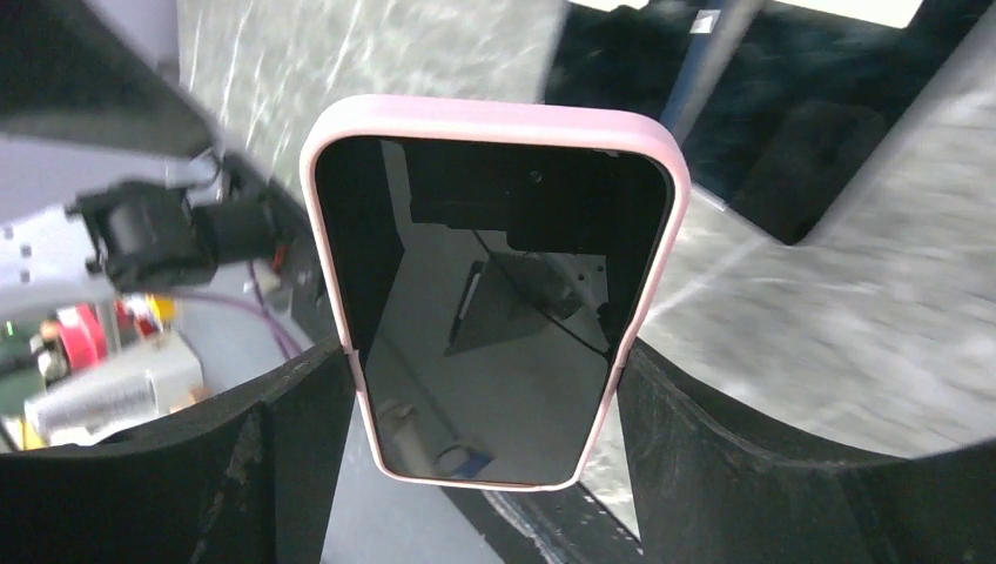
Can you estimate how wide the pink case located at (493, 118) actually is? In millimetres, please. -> approximately 73 mm
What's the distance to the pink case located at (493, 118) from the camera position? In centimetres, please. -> approximately 9.2 cm
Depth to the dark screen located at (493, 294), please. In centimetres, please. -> approximately 12.0 cm
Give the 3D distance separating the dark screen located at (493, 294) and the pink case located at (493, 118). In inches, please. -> approximately 1.7 in
